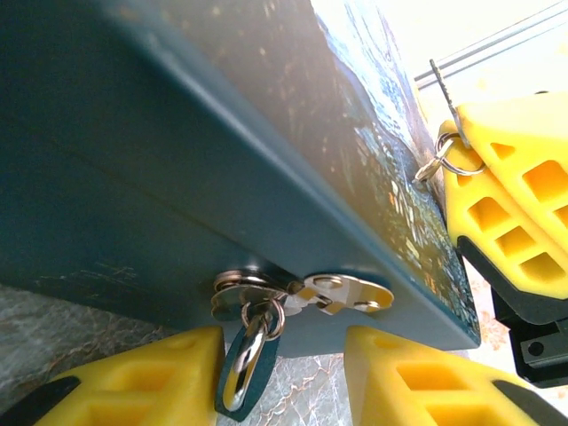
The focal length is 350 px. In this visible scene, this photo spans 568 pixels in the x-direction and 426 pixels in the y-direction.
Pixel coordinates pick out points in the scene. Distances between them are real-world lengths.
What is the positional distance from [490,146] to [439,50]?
669 mm

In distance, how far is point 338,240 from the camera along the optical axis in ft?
0.173

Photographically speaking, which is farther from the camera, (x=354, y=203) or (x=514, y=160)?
(x=514, y=160)

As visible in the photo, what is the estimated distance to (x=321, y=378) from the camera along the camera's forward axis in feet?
0.543

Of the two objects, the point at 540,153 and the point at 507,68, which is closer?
the point at 540,153

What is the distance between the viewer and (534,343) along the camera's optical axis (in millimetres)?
139

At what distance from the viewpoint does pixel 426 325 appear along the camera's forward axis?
0.280ft

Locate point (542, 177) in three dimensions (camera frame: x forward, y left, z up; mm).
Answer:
(100, -76, 11)

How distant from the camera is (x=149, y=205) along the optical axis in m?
0.049

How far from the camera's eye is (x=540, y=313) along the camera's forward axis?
11.3 centimetres

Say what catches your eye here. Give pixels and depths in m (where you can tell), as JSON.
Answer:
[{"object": "hasp", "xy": [342, 294], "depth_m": 0.065}, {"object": "key", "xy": [441, 84]}, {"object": "painted box", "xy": [134, 177]}, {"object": "padlock", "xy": [241, 377], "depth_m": 0.070}]

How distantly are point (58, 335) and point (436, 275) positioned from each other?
0.292 ft

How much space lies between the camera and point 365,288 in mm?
64

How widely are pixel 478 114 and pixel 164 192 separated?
99 mm

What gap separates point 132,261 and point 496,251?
0.356ft

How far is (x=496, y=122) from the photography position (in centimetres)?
10.0

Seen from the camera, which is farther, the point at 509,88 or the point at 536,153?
the point at 509,88

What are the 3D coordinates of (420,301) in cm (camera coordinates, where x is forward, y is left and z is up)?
(7.3, -2.9, -1.8)
